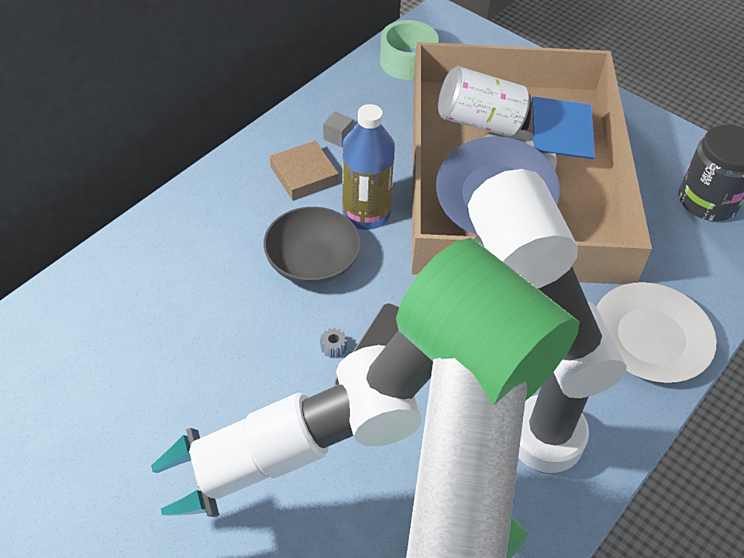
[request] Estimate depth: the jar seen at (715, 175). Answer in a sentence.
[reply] The jar seen at (715, 175) lies at roughly 1.20 m from the camera.
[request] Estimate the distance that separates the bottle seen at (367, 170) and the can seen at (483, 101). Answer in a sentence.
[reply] The distance separating the bottle seen at (367, 170) and the can seen at (483, 101) is roughly 0.20 m.
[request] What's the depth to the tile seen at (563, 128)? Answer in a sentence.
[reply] Judging by eye, the tile seen at (563, 128) is 1.28 m from the camera.
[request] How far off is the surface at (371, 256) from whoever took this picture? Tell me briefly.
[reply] The surface at (371, 256) sits 1.21 m from the camera.
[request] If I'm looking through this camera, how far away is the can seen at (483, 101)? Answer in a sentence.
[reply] Seen from the camera, the can seen at (483, 101) lies at a depth of 1.22 m.
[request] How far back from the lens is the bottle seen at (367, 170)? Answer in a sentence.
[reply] The camera sees the bottle seen at (367, 170) at a depth of 1.15 m.
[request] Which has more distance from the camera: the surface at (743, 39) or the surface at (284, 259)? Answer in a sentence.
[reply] Ranking the surface at (284, 259) and the surface at (743, 39) by depth, the farther comes out as the surface at (743, 39).
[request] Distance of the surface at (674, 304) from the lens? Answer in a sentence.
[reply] From the viewpoint of this photo, the surface at (674, 304) is 1.16 m away.
